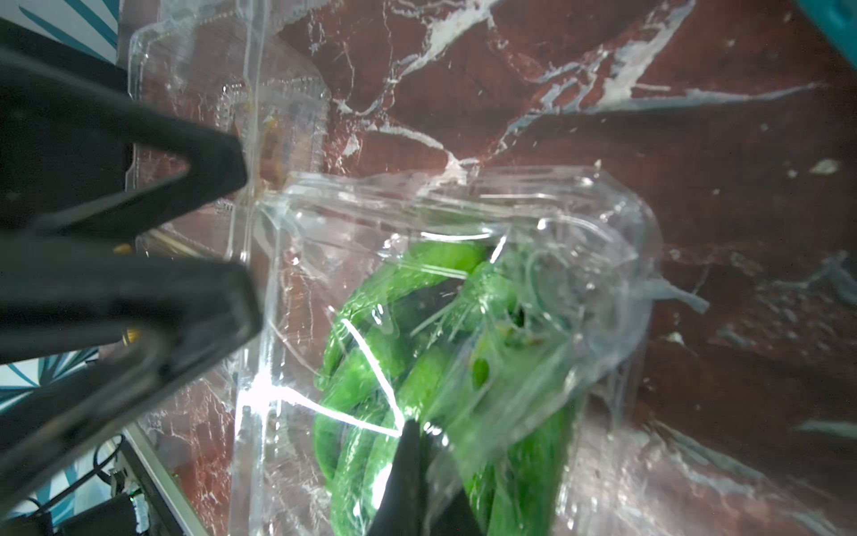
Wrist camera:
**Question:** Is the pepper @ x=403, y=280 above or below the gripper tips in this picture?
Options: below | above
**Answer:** above

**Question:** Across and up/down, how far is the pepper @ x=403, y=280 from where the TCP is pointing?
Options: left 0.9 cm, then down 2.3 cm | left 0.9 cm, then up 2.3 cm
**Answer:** left 0.9 cm, then up 2.3 cm

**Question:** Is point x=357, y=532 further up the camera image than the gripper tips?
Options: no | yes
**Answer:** no

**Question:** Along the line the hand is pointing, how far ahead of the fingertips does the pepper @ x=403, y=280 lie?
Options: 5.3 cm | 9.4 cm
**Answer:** 5.3 cm

